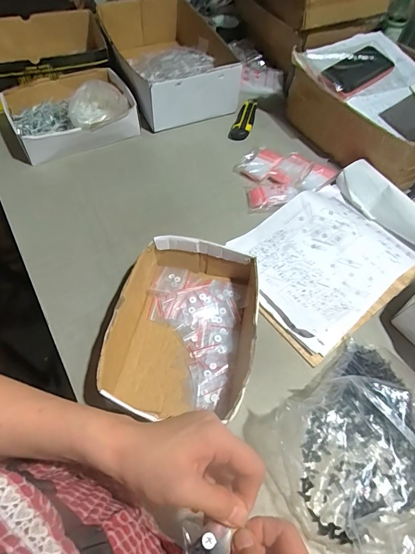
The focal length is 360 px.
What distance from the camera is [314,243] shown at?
58.7 cm

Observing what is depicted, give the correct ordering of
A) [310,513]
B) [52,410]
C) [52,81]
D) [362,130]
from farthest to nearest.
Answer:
[52,81] > [362,130] > [310,513] > [52,410]

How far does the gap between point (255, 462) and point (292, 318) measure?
26.7 cm

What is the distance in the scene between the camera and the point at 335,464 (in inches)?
17.07

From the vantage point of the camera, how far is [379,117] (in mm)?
672

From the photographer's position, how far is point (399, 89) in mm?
686

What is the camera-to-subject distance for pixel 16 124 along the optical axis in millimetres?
727

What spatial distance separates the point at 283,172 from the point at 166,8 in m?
0.471

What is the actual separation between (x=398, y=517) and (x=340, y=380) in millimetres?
160

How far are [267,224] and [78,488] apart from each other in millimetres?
455

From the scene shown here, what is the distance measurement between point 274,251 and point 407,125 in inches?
14.62

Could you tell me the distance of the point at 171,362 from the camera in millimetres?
493

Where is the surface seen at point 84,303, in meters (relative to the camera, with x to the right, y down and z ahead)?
(-0.187, 0.041, 0.540)

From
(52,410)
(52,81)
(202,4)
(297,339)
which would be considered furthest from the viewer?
(202,4)

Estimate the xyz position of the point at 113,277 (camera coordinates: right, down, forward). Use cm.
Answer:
(-14.9, 0.1, 56.1)

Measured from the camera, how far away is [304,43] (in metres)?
0.777

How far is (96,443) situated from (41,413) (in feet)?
0.183

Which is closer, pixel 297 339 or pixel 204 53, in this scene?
pixel 297 339

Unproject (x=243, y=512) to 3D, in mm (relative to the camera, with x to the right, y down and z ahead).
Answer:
(29, 187, 282)

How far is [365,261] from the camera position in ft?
1.878

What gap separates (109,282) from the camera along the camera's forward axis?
0.557 metres

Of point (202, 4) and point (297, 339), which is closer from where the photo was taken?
point (297, 339)
